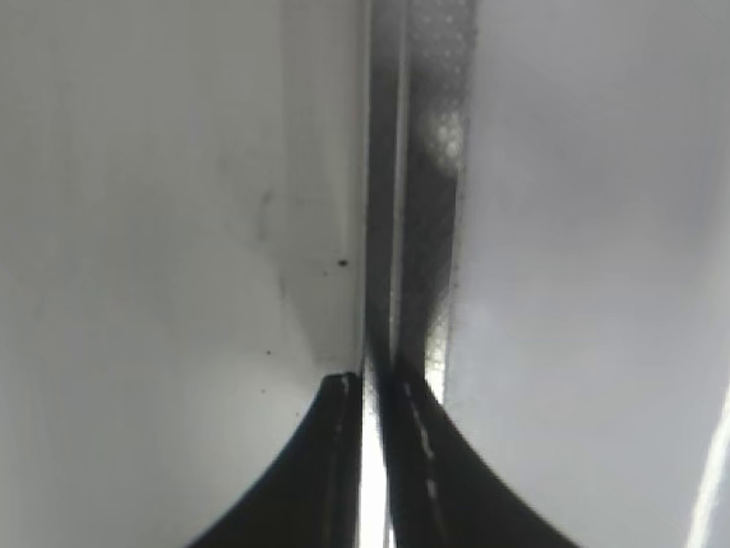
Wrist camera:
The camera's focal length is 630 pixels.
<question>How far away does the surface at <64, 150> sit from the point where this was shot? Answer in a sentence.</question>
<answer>The depth of the surface at <64, 150> is 115 millimeters.</answer>
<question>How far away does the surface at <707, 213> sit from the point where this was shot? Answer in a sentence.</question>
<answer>The depth of the surface at <707, 213> is 125 millimeters.</answer>
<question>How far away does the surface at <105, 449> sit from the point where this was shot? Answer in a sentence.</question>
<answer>The depth of the surface at <105, 449> is 143 millimeters.</answer>
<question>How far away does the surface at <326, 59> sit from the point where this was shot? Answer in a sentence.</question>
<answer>The depth of the surface at <326, 59> is 111 millimeters.</answer>
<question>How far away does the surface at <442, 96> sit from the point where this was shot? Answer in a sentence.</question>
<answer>The depth of the surface at <442, 96> is 113 millimeters.</answer>
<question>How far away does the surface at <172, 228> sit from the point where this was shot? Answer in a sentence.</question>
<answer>The depth of the surface at <172, 228> is 122 millimeters.</answer>
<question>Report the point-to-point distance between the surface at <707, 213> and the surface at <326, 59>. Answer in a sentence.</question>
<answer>The estimated distance from the surface at <326, 59> to the surface at <707, 213> is 80 millimeters.</answer>
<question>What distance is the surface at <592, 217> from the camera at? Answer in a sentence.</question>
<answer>In camera coordinates, the surface at <592, 217> has a depth of 124 millimeters.</answer>
